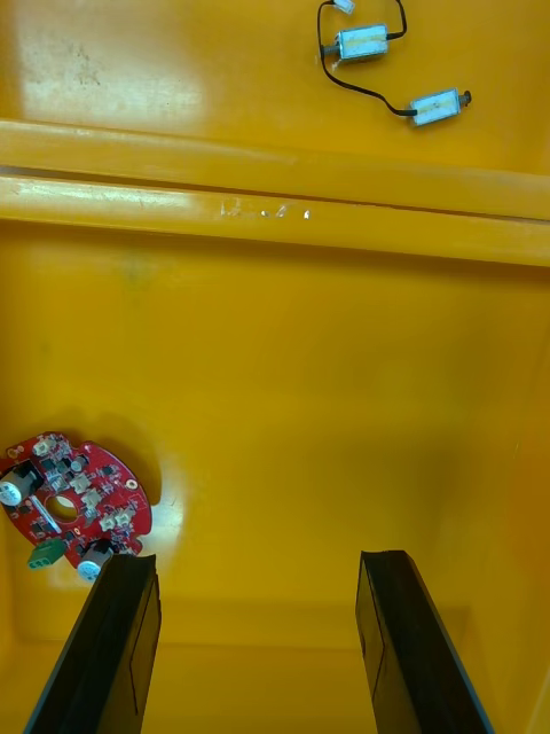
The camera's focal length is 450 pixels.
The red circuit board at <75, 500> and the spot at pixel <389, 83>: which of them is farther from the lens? the red circuit board at <75, 500>
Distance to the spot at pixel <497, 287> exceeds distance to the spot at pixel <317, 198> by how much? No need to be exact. approximately 0.08 metres
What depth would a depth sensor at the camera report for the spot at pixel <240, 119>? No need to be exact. approximately 0.21 metres
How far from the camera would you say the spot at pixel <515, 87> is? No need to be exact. approximately 0.21 metres
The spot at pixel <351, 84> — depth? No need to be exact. approximately 0.20 metres
